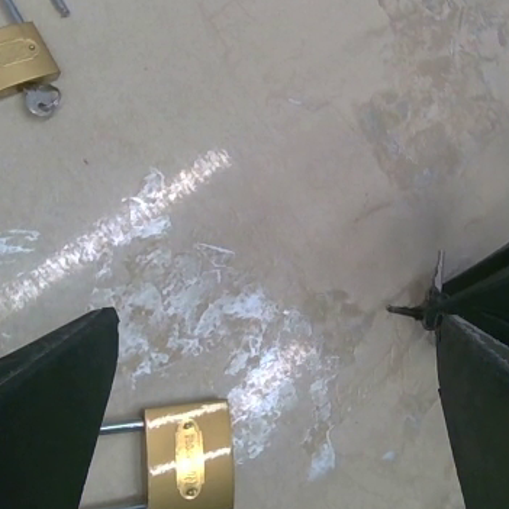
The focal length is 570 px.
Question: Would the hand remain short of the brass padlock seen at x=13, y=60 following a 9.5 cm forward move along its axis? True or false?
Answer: True.

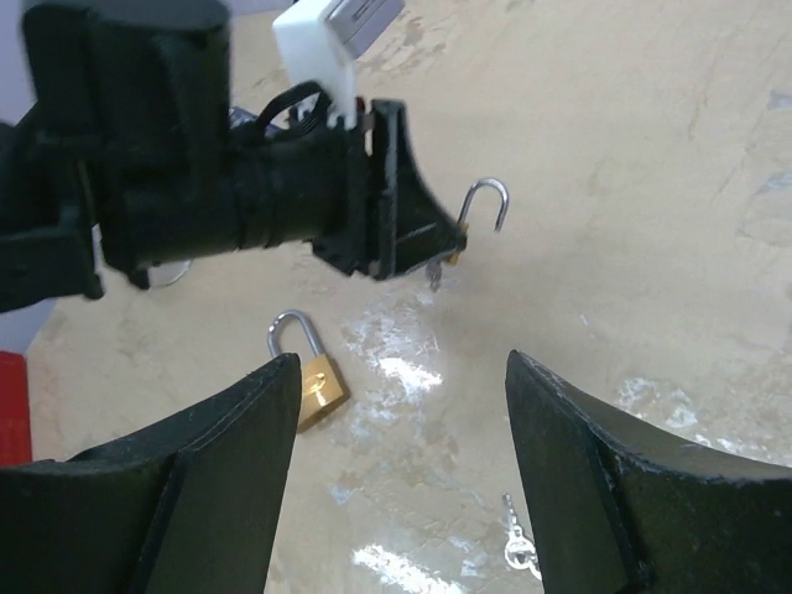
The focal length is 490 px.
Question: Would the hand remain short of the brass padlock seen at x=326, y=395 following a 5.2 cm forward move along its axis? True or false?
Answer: True.

